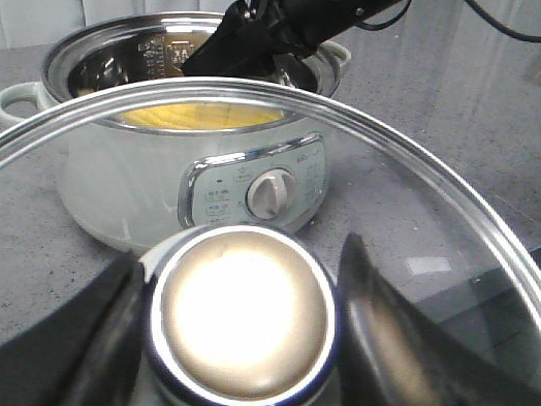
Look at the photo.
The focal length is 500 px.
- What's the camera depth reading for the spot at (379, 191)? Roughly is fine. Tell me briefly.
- Estimated at 51 centimetres.
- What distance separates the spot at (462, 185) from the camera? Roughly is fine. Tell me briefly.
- Estimated at 19 centimetres.
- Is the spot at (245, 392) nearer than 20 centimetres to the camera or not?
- Yep.
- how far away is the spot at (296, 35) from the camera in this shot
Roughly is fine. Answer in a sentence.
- The depth is 35 centimetres.
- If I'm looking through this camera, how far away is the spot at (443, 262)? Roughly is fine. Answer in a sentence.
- The camera is 44 centimetres from the spot at (443, 262).
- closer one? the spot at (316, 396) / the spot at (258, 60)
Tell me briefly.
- the spot at (316, 396)
